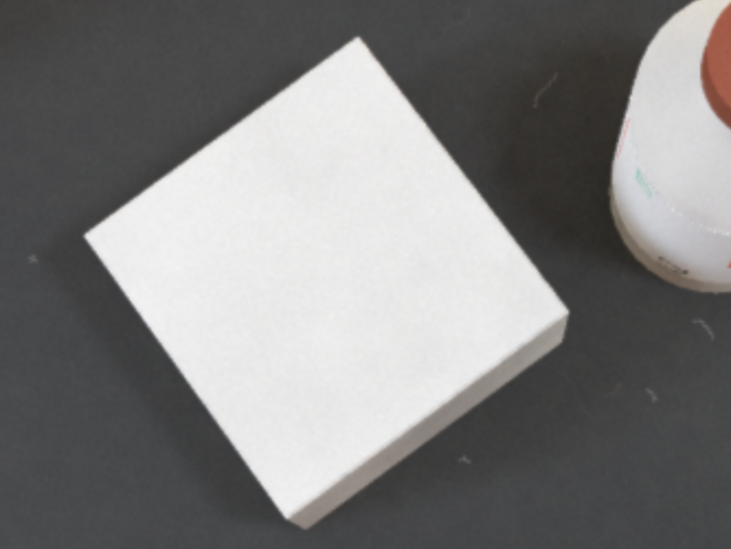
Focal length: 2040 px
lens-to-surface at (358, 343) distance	0.476 m
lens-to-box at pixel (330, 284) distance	0.479 m
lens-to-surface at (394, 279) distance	0.478 m
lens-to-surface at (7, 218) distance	0.540 m
